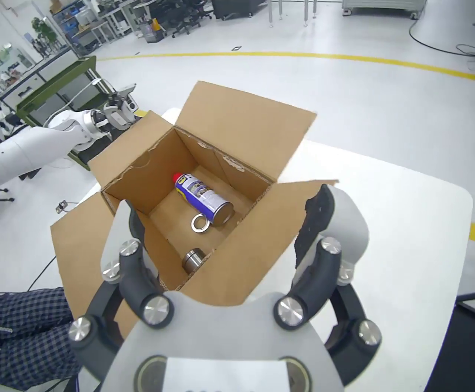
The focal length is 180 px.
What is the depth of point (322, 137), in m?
1.293
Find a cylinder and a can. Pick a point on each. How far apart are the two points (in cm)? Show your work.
Cylinder: pixel (193, 259), depth ≈ 37.0 cm
Can: pixel (215, 208), depth ≈ 38.4 cm
Offset in the image plane ≈ 11.2 cm
Depth offset = 38.4 − 37.0 = 1.4 cm
Total distance = √(offset in the image plane² + depth offset²) = √(11.2² + 1.4²) = 11.3 cm
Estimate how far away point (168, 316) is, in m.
0.055
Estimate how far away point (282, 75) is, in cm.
184.5
